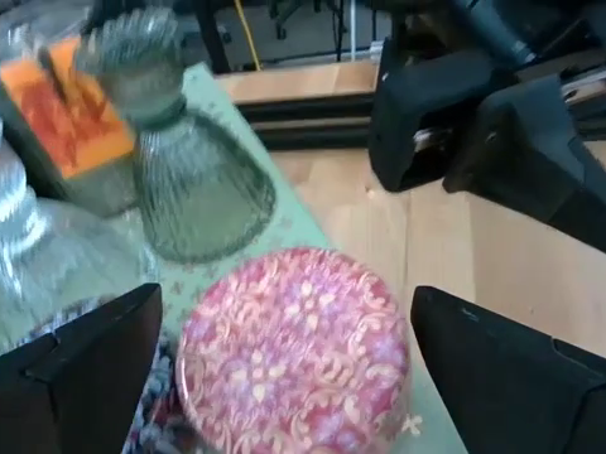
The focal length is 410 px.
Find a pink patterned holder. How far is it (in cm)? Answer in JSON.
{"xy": [292, 361], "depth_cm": 10.1}
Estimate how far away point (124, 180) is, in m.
0.203
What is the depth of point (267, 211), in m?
0.194
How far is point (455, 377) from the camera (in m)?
0.087
